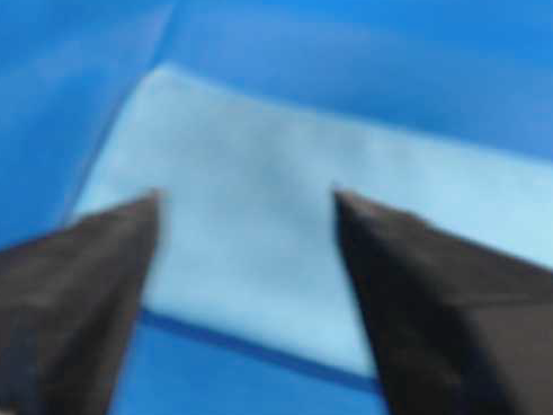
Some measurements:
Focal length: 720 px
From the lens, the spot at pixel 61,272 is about 117 mm away.
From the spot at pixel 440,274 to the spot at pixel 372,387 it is 215 mm.
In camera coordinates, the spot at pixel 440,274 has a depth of 112 mm.
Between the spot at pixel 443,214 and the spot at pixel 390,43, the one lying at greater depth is the spot at pixel 390,43.
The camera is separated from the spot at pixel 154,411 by 297 mm.
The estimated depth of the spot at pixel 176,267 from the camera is 336 mm.
